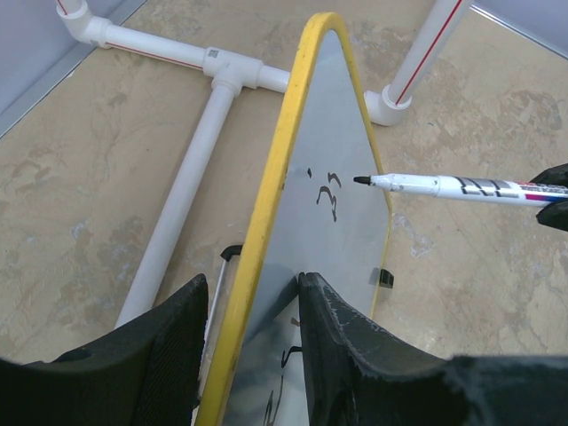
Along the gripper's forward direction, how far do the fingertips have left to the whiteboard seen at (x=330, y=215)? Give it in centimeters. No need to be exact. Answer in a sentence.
Measured along the approach axis, the fingertips are short of the whiteboard seen at (x=330, y=215) by 4 centimeters.

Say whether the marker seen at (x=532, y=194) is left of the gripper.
No

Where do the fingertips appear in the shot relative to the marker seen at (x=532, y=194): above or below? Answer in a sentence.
The fingertips appear below the marker seen at (x=532, y=194) in the shot.

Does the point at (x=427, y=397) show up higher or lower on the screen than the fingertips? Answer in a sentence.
The point at (x=427, y=397) is lower in the shot.

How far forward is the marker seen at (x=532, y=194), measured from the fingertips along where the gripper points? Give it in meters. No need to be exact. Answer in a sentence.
The axial distance from the jaws to the marker seen at (x=532, y=194) is 0.03 meters.

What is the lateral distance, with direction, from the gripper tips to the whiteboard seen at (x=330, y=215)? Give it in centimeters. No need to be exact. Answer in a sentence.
The side offset from the fingertips to the whiteboard seen at (x=330, y=215) works out to 3 centimeters right.

